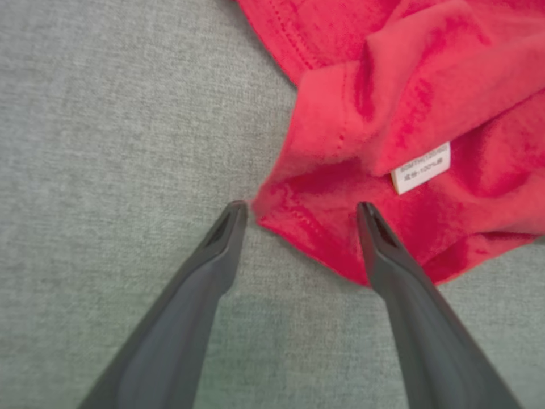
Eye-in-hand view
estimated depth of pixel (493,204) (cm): 9.4
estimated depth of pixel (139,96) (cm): 10.2
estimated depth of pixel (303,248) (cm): 9.9
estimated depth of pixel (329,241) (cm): 10.3
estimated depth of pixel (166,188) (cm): 9.9
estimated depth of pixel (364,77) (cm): 7.8
